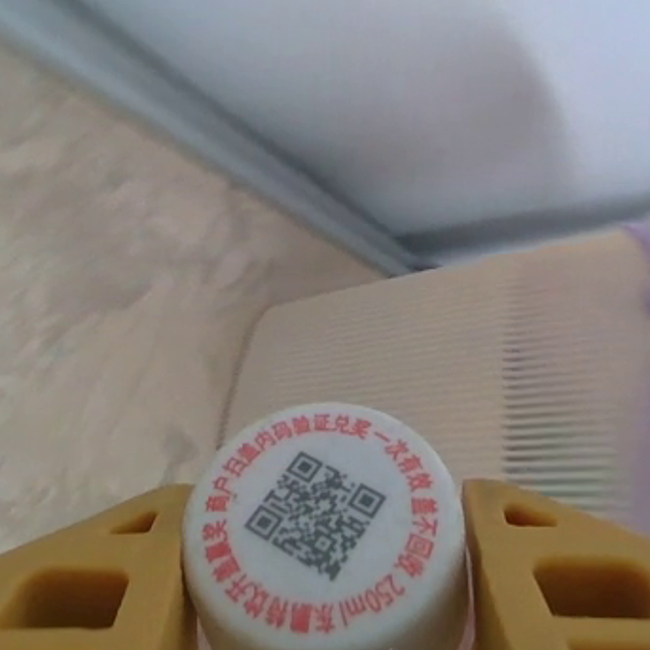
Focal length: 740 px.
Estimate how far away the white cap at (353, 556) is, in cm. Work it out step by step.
True size ≈ 2.8 cm
Opposite edges: (184, 556), (465, 556)
Size in pixels = 465 - 184 = 281 px
Distance from the camera = focal length × true size / size in pixels = 740 × 2.8 / 281 = 7.4 cm
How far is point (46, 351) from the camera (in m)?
0.383
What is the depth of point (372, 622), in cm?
6.7
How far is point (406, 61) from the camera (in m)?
0.567
